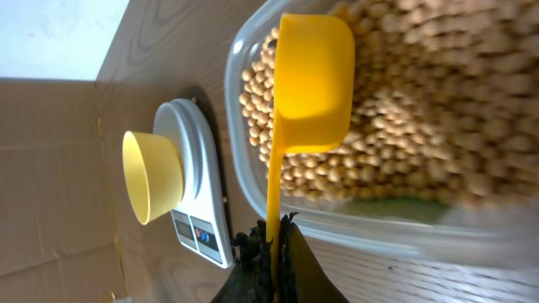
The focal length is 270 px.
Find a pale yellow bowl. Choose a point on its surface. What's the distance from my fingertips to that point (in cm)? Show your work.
Where the fingertips would meet: at (266, 250), depth ≈ 9.5 cm
Pale yellow bowl: at (152, 167), depth ≈ 30.6 cm
Forward = object depth - fingertip depth = 30.6 - 9.5 = 21.1 cm
Right of the fingertips ≈ -12.8 cm
Down from the fingertips ≈ -1.6 cm
Total distance = √(forward² + right² + down²) = √(21.1² + (-12.8)² + (-1.6)²) = 24.7 cm
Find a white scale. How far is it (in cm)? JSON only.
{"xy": [180, 123], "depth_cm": 32.5}
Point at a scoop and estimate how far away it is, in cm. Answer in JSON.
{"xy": [313, 87], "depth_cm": 11.2}
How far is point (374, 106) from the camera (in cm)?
13.2
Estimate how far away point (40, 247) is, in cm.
87.6
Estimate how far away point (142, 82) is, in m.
0.549
